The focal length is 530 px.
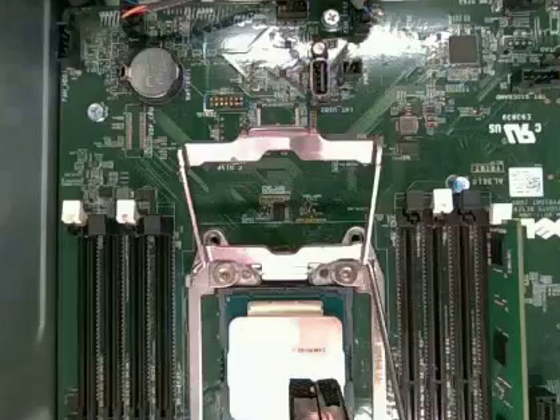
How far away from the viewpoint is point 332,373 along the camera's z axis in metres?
0.199

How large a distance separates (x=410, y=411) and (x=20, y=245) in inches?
6.20

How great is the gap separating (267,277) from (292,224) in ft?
0.075

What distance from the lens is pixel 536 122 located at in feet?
0.673

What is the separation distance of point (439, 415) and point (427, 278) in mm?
52

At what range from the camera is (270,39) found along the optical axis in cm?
21.6

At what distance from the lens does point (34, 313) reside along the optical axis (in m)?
0.198

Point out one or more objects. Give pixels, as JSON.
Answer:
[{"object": "cpu cover", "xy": [278, 151]}]

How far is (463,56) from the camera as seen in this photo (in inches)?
8.11

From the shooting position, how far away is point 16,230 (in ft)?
0.612

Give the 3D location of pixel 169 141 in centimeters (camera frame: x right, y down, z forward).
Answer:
(-4.6, -2.9, 22.0)

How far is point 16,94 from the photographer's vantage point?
0.608 feet

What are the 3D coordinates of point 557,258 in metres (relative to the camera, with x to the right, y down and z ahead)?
(0.107, 0.019, 0.205)

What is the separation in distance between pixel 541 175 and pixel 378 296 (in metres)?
0.079

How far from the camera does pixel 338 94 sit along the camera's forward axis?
20.5cm
